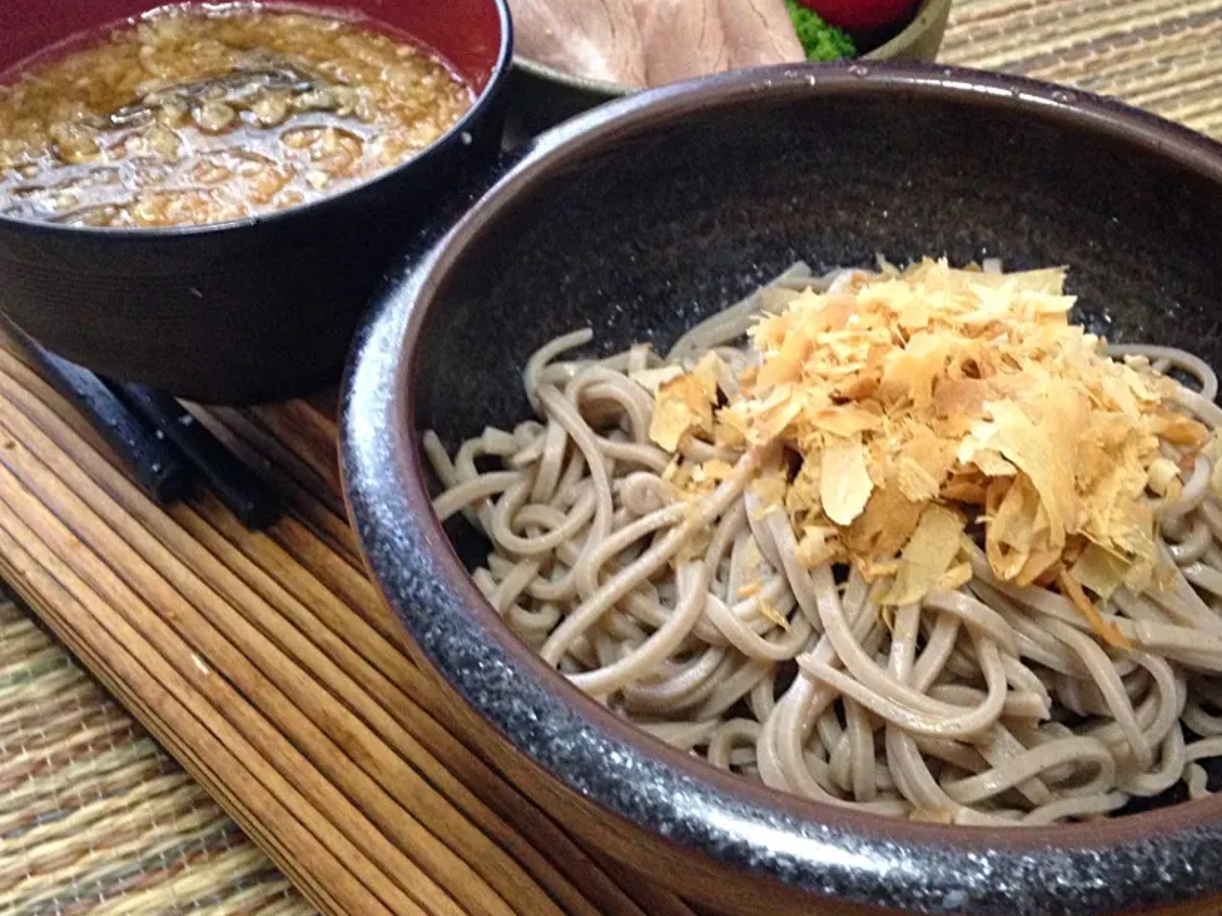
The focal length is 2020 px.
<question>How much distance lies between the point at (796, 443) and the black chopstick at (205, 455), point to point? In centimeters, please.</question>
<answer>11.2 centimeters</answer>
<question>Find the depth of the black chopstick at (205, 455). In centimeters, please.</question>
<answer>37.4 centimeters</answer>
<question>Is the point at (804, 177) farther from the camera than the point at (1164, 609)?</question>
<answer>Yes</answer>
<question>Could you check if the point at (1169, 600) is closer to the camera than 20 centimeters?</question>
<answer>No</answer>
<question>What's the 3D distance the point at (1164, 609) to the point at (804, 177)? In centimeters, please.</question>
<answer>11.2 centimeters</answer>
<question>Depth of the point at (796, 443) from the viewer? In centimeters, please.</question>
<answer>34.4 centimeters</answer>
